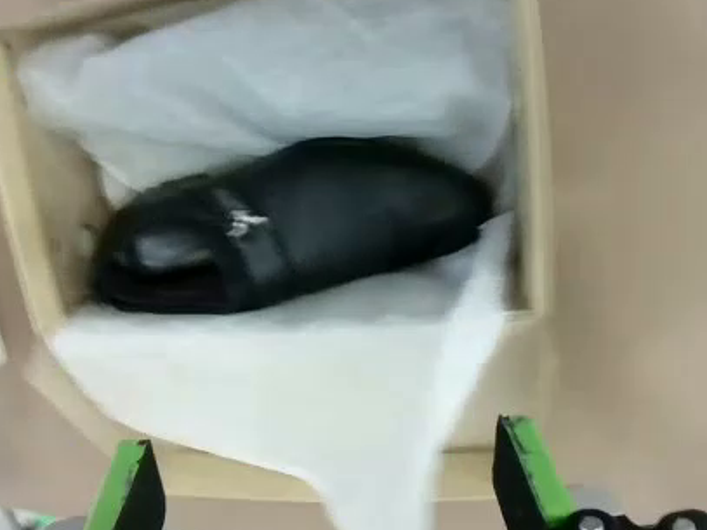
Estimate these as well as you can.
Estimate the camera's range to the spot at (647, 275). 45.1 cm
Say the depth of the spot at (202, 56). 33.0 cm
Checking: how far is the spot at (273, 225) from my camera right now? 38.8 cm
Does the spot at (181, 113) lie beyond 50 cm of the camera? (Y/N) N
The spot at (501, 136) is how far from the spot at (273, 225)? 15.0 cm
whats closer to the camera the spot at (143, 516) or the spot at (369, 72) the spot at (143, 516)
